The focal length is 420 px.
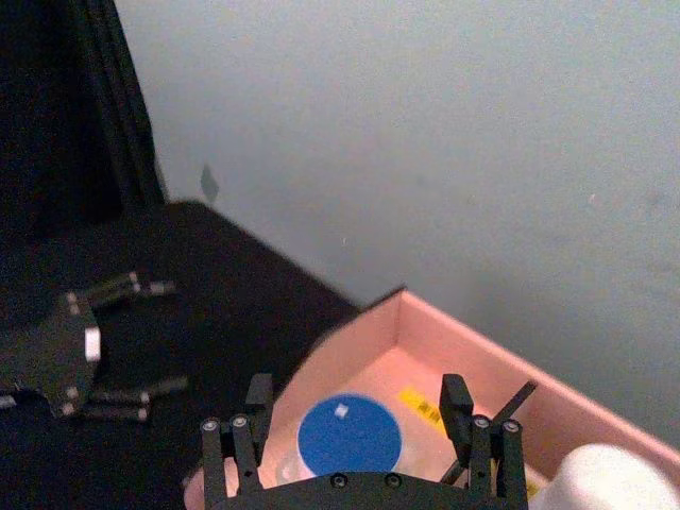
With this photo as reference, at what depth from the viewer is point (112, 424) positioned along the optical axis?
376 mm

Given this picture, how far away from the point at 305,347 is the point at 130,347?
19.3 centimetres

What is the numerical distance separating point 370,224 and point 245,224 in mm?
290

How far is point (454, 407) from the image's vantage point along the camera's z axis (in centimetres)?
14.6

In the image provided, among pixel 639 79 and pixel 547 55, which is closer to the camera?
pixel 639 79

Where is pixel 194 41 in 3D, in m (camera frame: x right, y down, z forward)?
(-0.195, -0.293, 0.570)

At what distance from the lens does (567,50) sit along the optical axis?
24.9 centimetres

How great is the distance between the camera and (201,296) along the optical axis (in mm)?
534

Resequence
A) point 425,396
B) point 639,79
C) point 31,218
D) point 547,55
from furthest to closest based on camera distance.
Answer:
1. point 31,218
2. point 425,396
3. point 547,55
4. point 639,79

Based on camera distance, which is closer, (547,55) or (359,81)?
(547,55)

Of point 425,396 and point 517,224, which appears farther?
point 517,224

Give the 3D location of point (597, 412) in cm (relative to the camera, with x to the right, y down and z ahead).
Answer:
(13.9, 8.4, 22.1)

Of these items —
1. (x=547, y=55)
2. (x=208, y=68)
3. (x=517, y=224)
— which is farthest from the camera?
(x=208, y=68)

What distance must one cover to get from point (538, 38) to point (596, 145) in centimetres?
7.6

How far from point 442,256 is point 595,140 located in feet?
0.535

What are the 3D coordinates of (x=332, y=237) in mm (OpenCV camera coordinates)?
(-6, -22, 511)

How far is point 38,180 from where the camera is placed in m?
0.729

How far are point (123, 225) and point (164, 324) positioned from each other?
29.0 cm

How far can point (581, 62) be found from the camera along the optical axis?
0.808ft

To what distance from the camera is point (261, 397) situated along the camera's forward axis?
0.145m

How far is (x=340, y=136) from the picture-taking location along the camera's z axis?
16.86 inches

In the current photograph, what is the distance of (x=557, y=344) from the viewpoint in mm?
334

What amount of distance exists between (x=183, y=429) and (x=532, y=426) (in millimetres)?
287
